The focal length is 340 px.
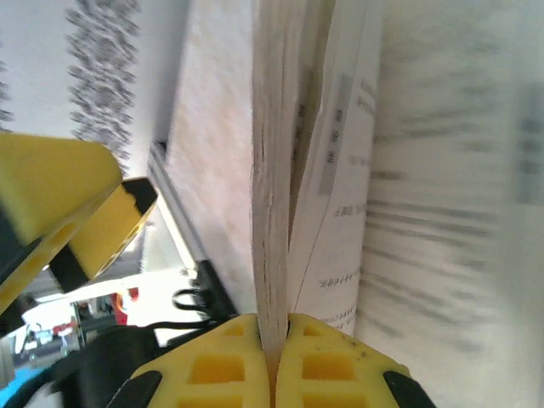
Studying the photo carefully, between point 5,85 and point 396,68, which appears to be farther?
point 5,85

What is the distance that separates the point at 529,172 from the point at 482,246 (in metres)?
0.04

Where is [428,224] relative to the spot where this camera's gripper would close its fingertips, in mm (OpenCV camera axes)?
(75, -27, 67)

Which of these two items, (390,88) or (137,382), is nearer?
(137,382)

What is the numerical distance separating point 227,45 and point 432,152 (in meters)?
0.21

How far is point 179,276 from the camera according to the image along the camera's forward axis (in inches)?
18.37

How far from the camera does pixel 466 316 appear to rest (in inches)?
5.93

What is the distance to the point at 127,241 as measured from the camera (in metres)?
0.20

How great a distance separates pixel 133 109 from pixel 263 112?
43.7cm

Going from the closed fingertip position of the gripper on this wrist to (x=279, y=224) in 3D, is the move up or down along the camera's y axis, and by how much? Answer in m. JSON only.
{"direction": "up", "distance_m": 0.031}

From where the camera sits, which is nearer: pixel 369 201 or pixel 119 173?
pixel 119 173

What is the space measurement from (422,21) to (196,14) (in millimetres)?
259

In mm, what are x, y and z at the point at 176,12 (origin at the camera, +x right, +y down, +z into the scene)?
(-115, -234, 397)

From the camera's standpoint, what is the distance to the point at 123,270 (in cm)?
64.1

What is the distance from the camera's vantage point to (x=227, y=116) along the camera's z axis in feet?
1.01

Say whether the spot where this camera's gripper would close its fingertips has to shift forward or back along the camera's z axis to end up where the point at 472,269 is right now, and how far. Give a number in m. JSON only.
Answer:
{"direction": "forward", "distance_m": 0.053}

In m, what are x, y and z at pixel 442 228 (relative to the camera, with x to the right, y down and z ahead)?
(0.079, 0.010, 0.155)

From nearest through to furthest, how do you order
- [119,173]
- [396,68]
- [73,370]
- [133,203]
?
[119,173]
[396,68]
[133,203]
[73,370]

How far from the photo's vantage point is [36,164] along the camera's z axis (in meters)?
0.10

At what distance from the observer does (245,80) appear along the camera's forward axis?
0.906 feet

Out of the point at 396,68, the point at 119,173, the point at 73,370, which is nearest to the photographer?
the point at 119,173

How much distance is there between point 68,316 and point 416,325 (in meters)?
3.42

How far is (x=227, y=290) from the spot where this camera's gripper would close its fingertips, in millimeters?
270

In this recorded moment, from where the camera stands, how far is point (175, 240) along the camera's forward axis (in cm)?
46.5

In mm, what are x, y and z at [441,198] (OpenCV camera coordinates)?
(78, -4, 153)

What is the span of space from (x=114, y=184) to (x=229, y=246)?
0.23 metres

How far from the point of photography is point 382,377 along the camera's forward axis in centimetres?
6.0
